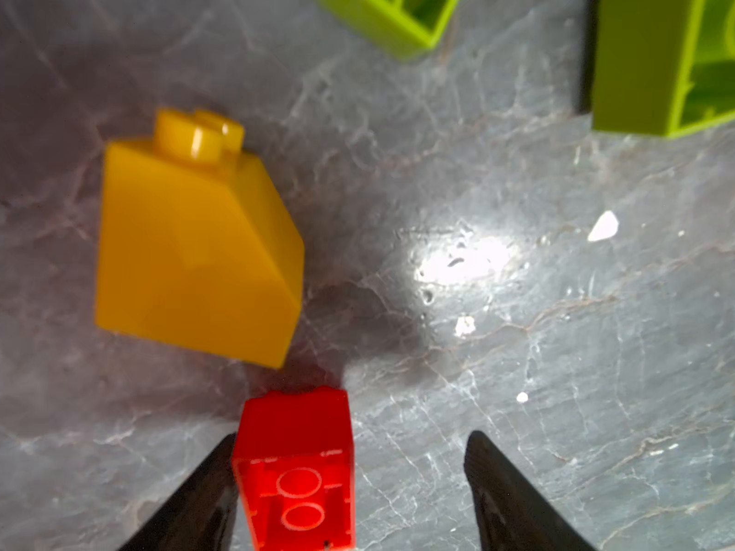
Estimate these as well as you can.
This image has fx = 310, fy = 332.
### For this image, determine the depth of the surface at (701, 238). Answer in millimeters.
103 millimeters

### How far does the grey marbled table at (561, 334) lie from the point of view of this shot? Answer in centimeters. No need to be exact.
11 centimeters

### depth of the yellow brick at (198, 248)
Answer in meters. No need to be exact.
0.05 meters

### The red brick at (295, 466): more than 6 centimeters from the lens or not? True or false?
True

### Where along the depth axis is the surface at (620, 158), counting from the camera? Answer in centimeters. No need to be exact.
9 centimeters

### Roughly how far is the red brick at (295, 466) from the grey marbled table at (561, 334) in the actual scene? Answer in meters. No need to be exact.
0.10 meters

